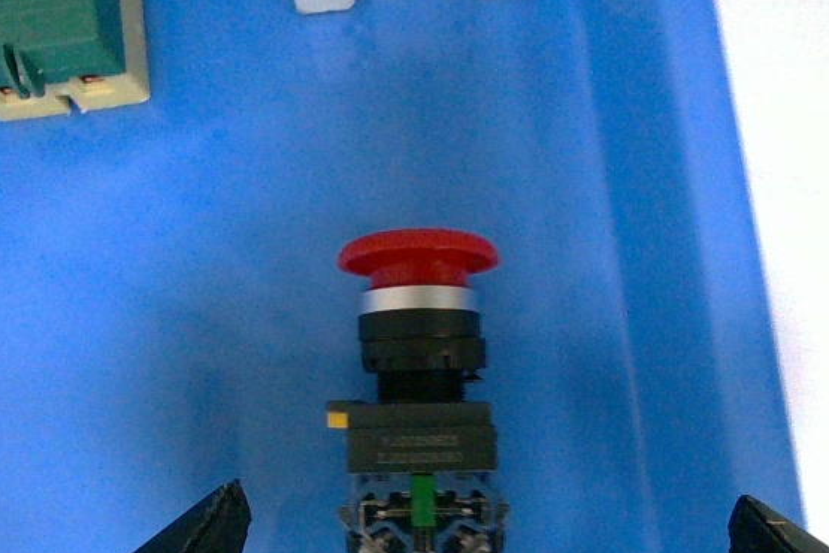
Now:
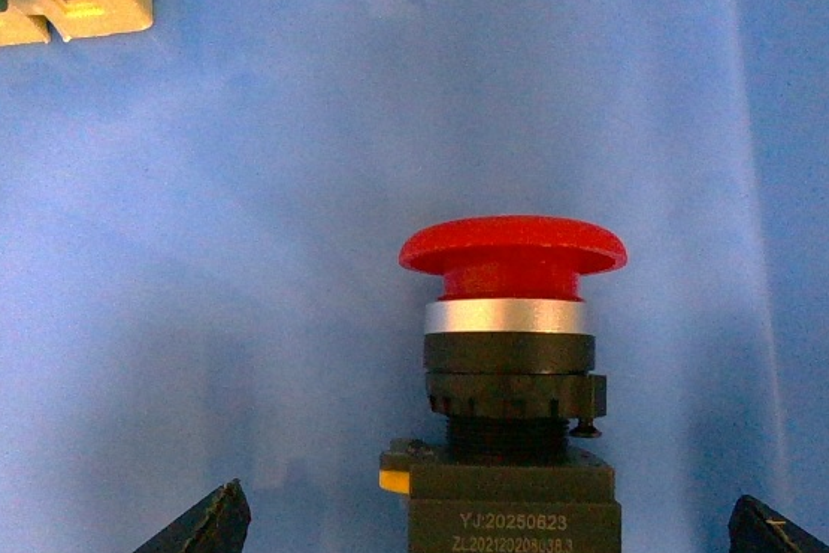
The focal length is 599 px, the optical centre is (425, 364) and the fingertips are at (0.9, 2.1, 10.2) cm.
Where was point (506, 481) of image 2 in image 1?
[415, 413]
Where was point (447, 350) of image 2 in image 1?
[373, 325]
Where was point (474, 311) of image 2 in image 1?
[390, 296]
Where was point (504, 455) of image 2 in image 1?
[415, 397]
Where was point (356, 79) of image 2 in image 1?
[309, 129]
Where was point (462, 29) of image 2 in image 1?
[391, 89]
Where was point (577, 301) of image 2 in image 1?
[464, 287]
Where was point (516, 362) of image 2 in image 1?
[419, 330]
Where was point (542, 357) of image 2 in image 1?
[437, 326]
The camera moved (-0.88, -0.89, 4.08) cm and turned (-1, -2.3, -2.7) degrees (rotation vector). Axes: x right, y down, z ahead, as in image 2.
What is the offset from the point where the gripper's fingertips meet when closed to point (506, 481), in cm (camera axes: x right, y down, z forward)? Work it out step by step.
In image 1: (415, 413)
Lens distortion: small
Corrected for the turn = (415, 413) rotated by (1, 2.3, 2.7) degrees = (437, 403)
Shift in y = 403 - 481 = -78 px
Pixels from centre = 403 - 364 = 39 px
Depth = (focal length * move down - pixels from centre * move ahead) / shift = (599 * (-0.89) - 39 * 4.08) / (-78) = (-533.11 - 159.12) / (-78) = -692.23 / (-78) = 8.9 cm
Right of the camera = (x - centre x) * depth / focal length = (506 - 425) * 8.9 / 599 = 1.2 cm
Down from the camera = (y - centre y) * depth / focal length = (481 - 364) * 8.9 / 599 = 1.7 cm
Offset = (right, down, depth) - fingertips = (1.2, 1.7, 8.9) - (0.9, 2.1, 10.2) = (0.3, -0.4, -1.3) cm
If I closed now, would that point be between the fingertips? maybe
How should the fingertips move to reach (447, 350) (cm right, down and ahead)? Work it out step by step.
In image 1: (373, 325)
Lens distortion: small
Corrected for the turn = (373, 325) rotated by (1, 2.3, 2.7) degrees = (399, 313)
Shift in x = 399 - 447 = -48 px
Pixels from centre = 399 - 425 = -26 px
Depth = (focal length * move right - pixels from centre * move ahead) / shift = (599 * (-0.88) - (-26) * 4.08) / (-48) = (-527.12 - (-106.08)) / (-48) = -421.04 / (-48) = 8.8 cm
Right of the camera = (x - centre x) * depth / focal length = (447 - 425) * 8.8 / 599 = 0.3 cm
Down from the camera = (y - centre y) * depth / focal length = (350 - 364) * 8.8 / 599 = -0.2 cm
Offset = (right, down, depth) - fingertips = (0.3, -0.2, 8.8) - (0.9, 2.1, 10.2) = (-0.6, -2.3, -1.4) cm
If I closed now, would that point be between the fingertips? no
